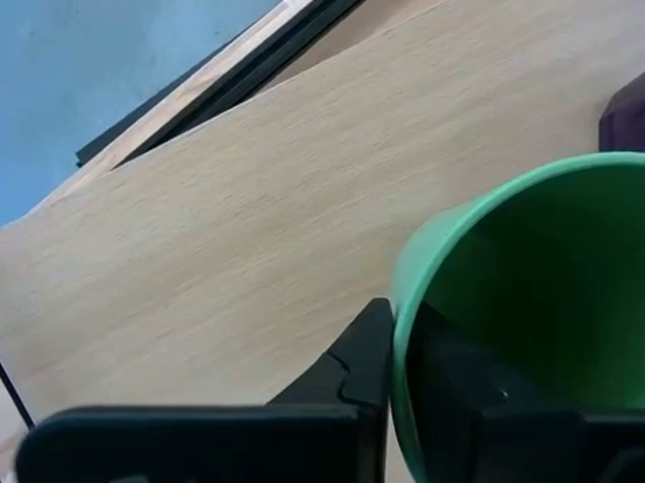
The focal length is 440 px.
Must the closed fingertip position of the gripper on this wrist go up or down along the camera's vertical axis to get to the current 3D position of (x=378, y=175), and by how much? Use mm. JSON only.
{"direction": "up", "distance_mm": 53}

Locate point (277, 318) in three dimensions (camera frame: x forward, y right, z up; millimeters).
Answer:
(208, -21, -37)

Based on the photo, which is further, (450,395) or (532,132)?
(532,132)

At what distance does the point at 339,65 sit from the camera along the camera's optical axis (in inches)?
8.52

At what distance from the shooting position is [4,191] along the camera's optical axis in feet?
4.32

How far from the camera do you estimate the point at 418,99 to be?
217mm

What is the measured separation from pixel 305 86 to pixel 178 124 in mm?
175

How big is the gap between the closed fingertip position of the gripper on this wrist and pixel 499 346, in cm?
6.5

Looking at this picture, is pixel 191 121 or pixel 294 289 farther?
pixel 191 121

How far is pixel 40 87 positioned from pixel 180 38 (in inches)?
16.71

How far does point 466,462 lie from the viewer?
0.199 ft

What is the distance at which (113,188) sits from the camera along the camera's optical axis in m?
0.21

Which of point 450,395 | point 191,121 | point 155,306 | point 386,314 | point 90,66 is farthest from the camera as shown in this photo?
point 90,66

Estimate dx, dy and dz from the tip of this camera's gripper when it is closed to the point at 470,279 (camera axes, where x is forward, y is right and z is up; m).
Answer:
(0.052, 0.035, 0.005)

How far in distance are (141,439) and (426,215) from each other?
0.19 meters

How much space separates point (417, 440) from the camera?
0.272ft

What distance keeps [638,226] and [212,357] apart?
0.581ft

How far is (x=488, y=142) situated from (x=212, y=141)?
136 millimetres

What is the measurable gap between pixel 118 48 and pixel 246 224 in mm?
1389

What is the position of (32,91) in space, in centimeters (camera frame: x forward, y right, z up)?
(134.0, -83.5, 43.4)

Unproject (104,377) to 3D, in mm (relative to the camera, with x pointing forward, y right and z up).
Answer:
(206, -99, -62)

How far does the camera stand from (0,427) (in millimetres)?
346

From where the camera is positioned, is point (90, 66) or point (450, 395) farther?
point (90, 66)

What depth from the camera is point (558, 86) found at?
21.8cm

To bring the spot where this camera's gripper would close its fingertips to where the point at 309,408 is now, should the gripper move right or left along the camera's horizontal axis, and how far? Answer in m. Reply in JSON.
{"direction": "left", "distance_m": 0.022}

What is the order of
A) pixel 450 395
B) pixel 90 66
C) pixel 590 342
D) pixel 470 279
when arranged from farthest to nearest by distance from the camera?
pixel 90 66 → pixel 470 279 → pixel 590 342 → pixel 450 395

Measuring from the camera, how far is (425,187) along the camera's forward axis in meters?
0.21
